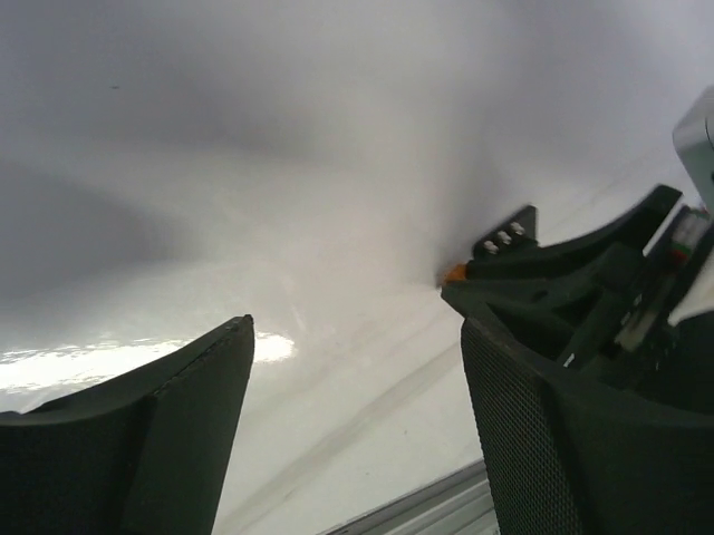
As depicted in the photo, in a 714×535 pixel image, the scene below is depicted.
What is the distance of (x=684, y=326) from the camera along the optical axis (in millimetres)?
171

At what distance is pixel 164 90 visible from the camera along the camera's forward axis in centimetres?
14.8

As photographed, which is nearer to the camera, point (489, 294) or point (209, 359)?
point (209, 359)

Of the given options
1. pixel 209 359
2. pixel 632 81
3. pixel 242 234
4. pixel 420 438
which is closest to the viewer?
pixel 209 359

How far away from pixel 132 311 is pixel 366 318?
0.120 m

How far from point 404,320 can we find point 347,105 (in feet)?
0.422

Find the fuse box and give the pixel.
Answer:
(503, 237)

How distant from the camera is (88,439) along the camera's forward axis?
2.66 inches

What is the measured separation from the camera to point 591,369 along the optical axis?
0.592ft

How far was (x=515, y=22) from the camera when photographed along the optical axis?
0.251 m

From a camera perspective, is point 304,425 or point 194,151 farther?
point 304,425

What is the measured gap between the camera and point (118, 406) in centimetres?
7.6

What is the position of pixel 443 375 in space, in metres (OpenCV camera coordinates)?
(0.061, 0.074, 0.307)

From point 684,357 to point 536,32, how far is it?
20.5cm

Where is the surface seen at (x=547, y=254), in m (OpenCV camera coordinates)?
(0.102, -0.008, 0.233)

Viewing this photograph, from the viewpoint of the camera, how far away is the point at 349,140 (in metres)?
0.202

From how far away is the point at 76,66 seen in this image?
13.1 centimetres

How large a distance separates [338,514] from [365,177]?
211 mm
